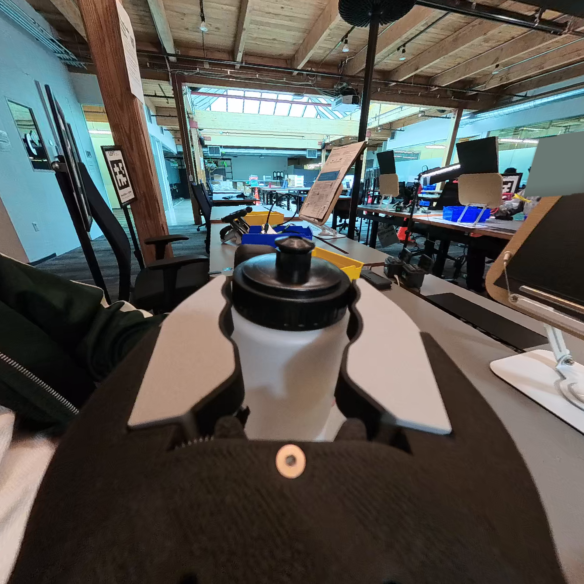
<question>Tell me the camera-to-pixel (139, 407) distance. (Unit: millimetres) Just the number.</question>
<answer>64</answer>
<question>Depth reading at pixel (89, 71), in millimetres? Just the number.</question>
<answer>4514</answer>
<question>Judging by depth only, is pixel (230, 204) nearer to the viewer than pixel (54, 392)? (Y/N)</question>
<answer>N</answer>
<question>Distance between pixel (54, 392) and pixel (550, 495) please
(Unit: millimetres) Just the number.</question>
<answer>560</answer>
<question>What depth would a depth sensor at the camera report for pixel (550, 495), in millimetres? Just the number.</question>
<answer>259</answer>
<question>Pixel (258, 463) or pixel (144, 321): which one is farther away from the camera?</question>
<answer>pixel (144, 321)</answer>
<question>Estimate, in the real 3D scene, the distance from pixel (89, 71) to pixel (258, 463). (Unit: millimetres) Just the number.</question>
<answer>7114</answer>
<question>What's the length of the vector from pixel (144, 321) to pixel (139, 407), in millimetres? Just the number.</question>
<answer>383</answer>
